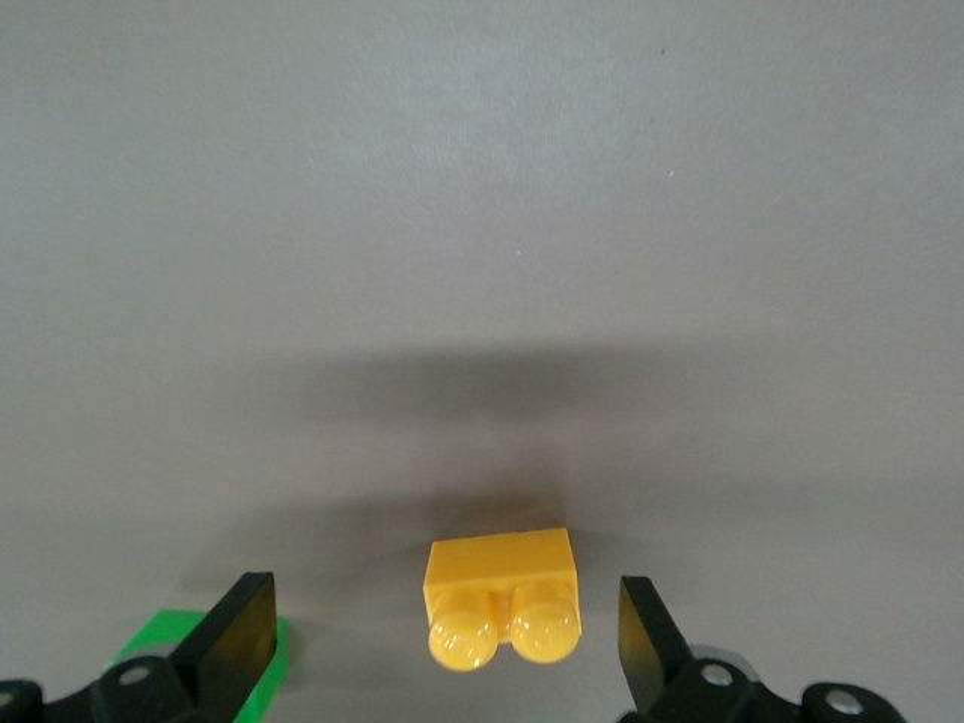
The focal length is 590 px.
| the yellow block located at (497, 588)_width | 6 cm |
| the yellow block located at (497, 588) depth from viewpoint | 24 cm |
